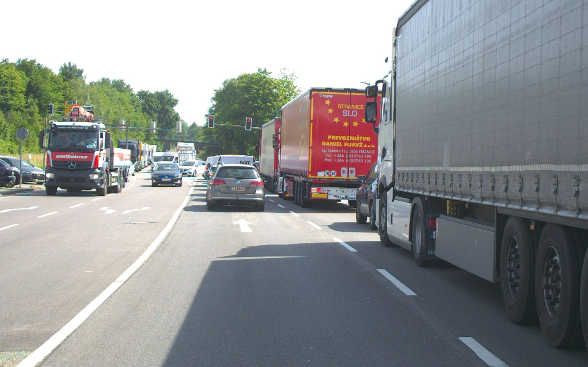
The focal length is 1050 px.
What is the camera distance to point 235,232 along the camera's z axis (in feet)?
73.5

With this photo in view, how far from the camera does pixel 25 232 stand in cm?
2237

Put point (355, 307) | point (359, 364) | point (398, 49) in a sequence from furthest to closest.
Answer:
point (398, 49) > point (355, 307) > point (359, 364)

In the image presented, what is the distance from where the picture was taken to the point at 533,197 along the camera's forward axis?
30.2 ft

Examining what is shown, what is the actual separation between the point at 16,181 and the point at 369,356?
42336 mm

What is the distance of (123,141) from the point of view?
158 ft

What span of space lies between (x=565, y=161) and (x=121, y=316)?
15.4ft

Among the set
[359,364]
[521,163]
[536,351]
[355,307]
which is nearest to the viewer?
[359,364]

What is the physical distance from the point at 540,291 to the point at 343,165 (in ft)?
80.0

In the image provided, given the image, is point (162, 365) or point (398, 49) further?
point (398, 49)

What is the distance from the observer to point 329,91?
33.6 metres

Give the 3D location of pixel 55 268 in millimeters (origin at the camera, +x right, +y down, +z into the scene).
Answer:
(-3397, 1264, 15065)

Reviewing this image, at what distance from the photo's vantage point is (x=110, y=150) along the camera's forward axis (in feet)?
147

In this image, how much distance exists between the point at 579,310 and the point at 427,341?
1487 millimetres

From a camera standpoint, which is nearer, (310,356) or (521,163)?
(310,356)

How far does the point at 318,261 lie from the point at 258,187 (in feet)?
51.3

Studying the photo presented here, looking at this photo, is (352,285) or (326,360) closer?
(326,360)

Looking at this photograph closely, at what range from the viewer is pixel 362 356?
842 cm

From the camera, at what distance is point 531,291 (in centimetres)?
948

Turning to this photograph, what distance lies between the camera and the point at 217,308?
36.4 feet

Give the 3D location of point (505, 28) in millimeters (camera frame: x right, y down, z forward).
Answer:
(2106, -1490, 10371)

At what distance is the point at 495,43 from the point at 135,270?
6499 millimetres

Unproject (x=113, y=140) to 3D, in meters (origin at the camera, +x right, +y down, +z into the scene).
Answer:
(-7.70, -1.67, 45.13)
